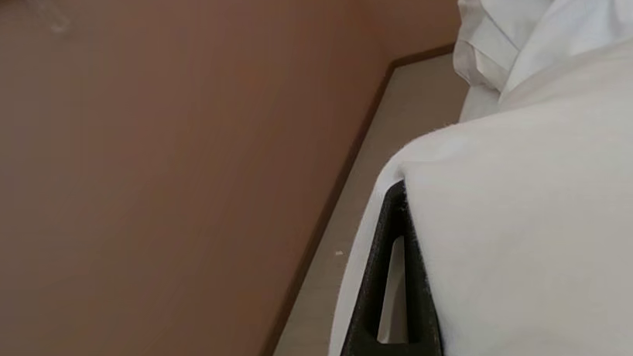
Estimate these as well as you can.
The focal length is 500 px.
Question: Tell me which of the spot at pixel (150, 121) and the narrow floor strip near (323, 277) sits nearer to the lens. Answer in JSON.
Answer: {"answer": "spot at pixel (150, 121)"}

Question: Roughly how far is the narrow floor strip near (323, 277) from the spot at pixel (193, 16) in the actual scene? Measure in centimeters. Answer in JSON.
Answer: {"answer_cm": 82.0}

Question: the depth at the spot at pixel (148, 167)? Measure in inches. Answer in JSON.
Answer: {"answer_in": 47.5}

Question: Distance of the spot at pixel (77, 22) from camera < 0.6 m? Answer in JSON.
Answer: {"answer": false}

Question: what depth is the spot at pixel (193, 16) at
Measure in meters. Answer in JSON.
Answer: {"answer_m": 1.378}

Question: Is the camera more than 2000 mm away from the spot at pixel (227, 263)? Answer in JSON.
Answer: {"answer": false}

